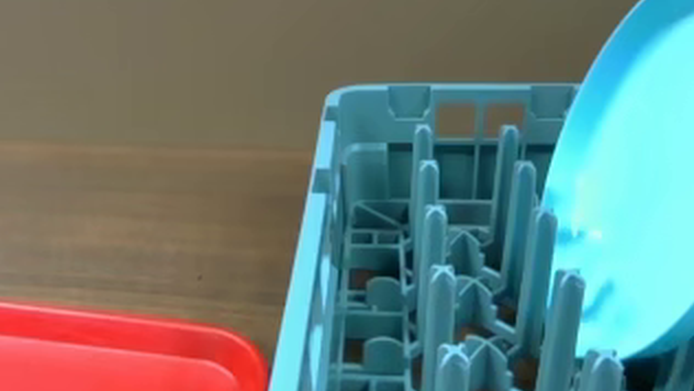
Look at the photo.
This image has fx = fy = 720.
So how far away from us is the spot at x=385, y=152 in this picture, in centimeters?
approximately 49.4 centimeters

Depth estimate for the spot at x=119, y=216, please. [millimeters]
approximately 536 millimeters

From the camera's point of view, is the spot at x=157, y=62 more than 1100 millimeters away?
no

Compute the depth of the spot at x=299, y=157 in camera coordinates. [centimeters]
approximately 62.5 centimeters

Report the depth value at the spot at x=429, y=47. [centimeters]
approximately 58.1 centimeters

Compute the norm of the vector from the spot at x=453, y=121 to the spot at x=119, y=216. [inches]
approximately 10.2 inches

